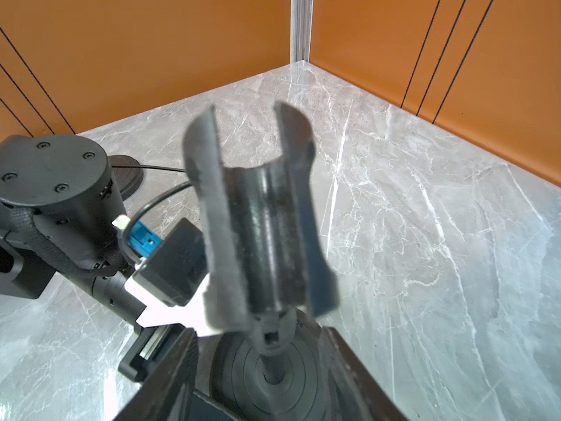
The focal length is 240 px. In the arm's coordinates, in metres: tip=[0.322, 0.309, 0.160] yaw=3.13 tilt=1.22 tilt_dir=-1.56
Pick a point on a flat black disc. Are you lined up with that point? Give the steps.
Flat black disc: at (127, 174)
Going straight down, the gripper lands at: (271, 391)
Gap right in the picture ≈ -0.223 m
Gap up in the picture ≈ 0.261 m
Picture right, in the arm's axes = (cos(yaw), sin(yaw)) = (cos(3.13), sin(3.13)) = (-1.000, 0.012)
Picture up, in the arm's axes = (-sin(yaw), cos(yaw)) = (-0.012, -1.000)
Move = gap right · picture right + gap up · picture up = -0.223 · (-1.000, 0.012) + 0.261 · (-0.012, -1.000) = (0.220, -0.264) m
Target = tip + move = (0.322, 0.309) + (0.220, -0.264) = (0.542, 0.045) m
Length of the move = √(0.220² + (-0.264)²) = 0.344 m
Lined up (within 0.02 m)? 0.344 ≥ 0.02, so no
